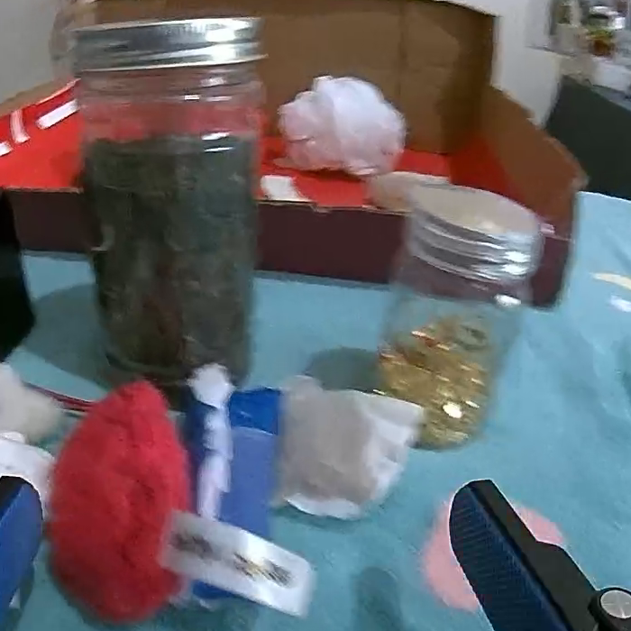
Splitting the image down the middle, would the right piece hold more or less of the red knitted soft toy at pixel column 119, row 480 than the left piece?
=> Less.
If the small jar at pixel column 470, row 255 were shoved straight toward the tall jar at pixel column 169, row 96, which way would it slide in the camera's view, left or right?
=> Left.
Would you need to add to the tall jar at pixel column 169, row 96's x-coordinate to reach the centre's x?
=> Yes.
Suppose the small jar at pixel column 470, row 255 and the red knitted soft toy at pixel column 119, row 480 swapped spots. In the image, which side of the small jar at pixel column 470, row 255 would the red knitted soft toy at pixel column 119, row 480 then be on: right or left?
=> Right.
